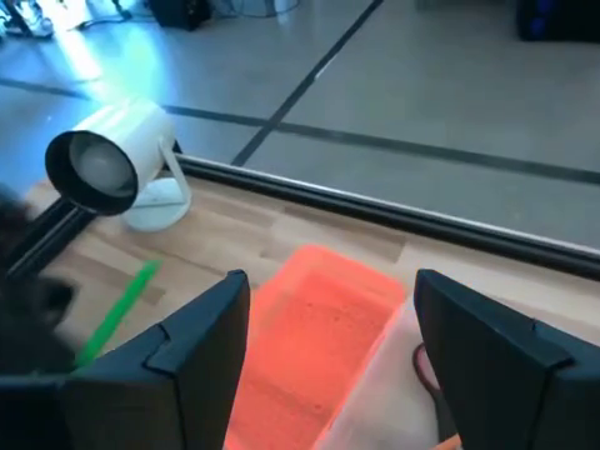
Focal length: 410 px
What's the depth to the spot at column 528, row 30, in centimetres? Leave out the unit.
231.4
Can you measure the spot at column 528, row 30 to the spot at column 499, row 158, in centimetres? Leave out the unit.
110.0
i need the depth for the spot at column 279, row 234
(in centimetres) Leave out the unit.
54.2
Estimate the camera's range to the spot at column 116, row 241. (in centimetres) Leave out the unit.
58.6
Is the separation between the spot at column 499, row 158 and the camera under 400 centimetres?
Yes
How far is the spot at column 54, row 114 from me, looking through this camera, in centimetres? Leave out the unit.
282.6
